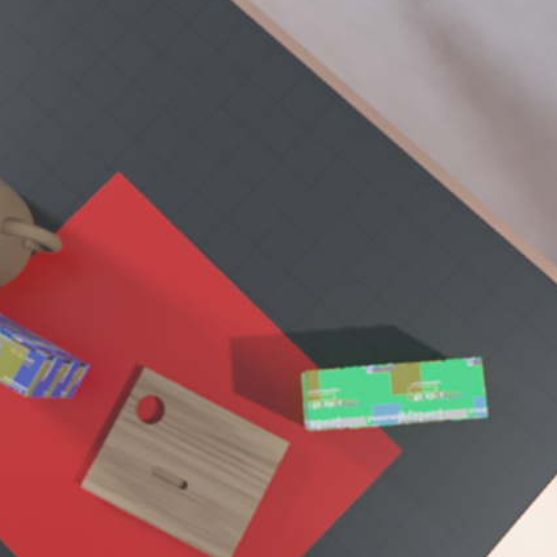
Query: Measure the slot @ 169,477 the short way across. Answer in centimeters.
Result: 0.7
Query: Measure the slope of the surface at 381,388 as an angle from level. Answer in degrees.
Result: 0
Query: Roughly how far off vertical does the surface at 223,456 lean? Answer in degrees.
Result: 90
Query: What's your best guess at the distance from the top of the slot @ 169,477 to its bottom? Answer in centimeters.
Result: 0.6
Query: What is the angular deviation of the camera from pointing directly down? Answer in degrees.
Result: 7
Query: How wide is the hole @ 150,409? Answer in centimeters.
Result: 2.1
